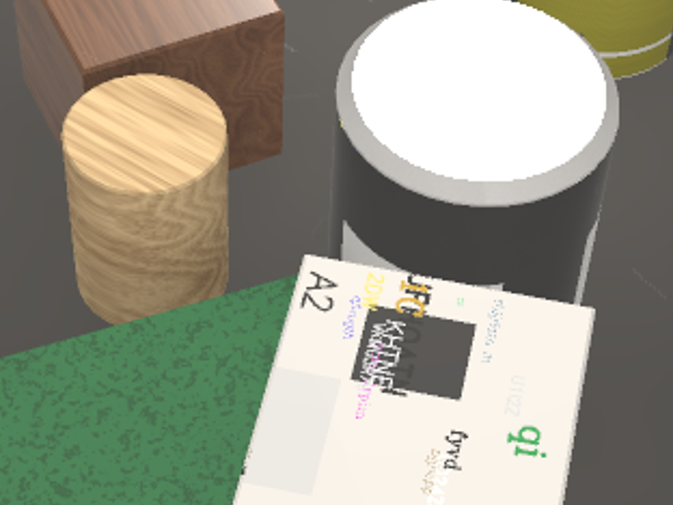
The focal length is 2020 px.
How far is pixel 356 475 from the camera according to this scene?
390 millimetres

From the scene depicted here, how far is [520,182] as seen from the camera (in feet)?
1.65

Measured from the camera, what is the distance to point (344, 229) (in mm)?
542

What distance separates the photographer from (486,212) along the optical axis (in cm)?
50.4

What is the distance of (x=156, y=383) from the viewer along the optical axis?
21.50 inches

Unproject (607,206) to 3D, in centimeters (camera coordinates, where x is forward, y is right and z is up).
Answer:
(64.3, 8.7, 1.5)

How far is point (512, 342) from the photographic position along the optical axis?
41.1 centimetres

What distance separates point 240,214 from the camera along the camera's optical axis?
63.5 centimetres

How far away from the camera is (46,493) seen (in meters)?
0.52

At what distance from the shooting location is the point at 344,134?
0.52m
